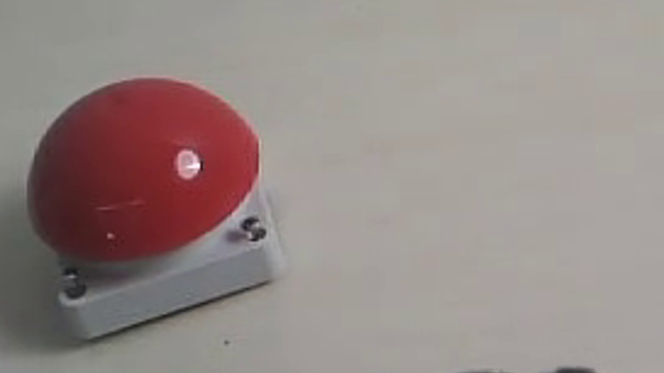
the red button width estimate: 8.4 centimeters
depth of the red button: 44.5 centimeters
